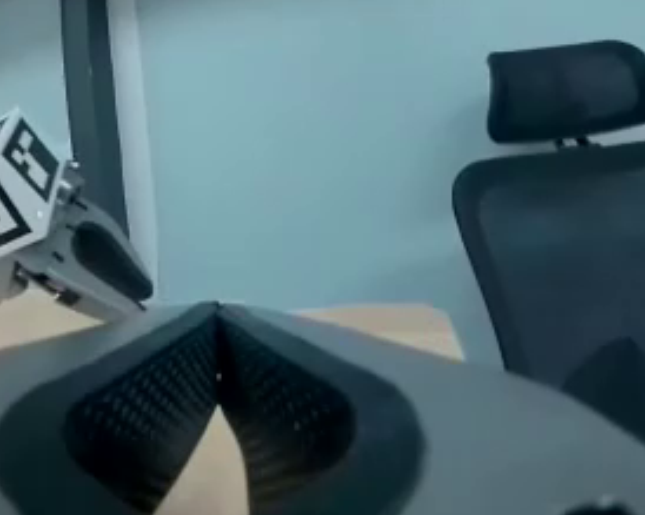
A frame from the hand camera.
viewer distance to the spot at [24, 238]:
19.0 cm.
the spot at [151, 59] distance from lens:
68.1 cm.
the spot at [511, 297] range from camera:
46.7 cm.
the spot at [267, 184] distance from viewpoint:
77.0 cm.
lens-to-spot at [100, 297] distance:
25.7 cm.
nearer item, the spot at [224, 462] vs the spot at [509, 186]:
The spot at [224, 462].
